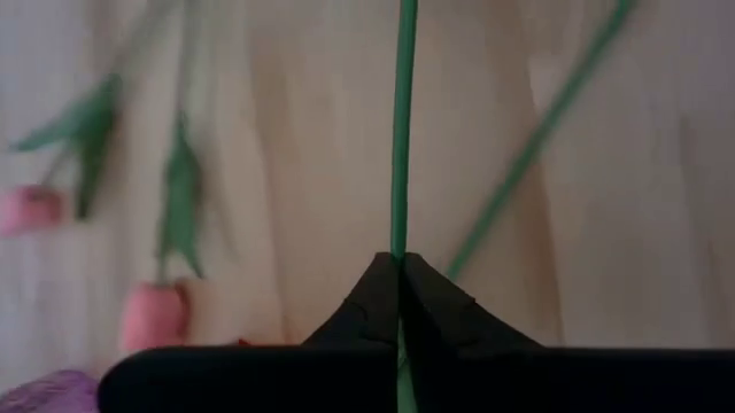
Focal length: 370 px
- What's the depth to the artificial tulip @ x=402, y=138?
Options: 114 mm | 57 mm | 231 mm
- 114 mm
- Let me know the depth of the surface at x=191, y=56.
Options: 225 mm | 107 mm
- 225 mm
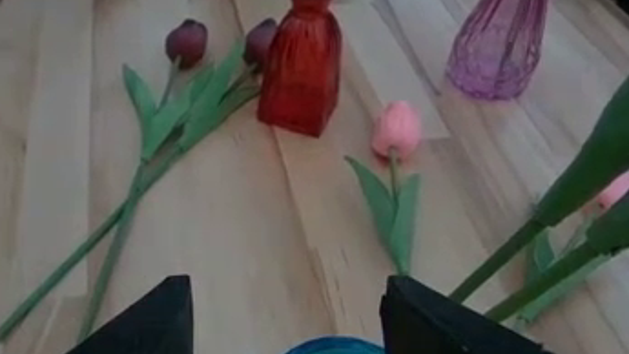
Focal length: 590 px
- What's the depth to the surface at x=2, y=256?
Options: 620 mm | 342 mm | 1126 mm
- 342 mm
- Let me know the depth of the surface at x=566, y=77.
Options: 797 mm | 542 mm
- 542 mm
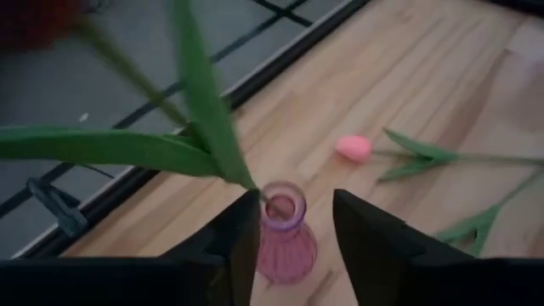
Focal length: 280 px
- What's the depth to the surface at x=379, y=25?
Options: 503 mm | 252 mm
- 503 mm
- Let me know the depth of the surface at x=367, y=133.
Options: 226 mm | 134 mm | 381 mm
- 381 mm
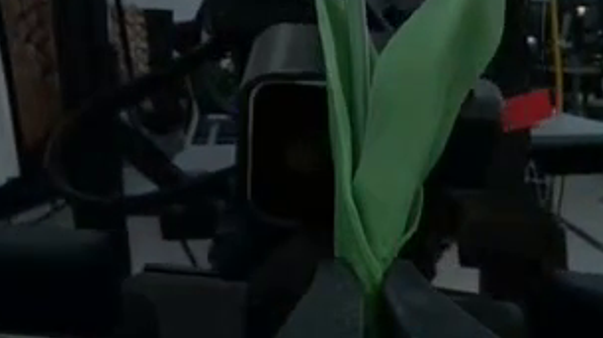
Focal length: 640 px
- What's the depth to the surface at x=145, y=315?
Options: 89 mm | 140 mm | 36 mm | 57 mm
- 140 mm
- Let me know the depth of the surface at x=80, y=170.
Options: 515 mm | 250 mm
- 515 mm
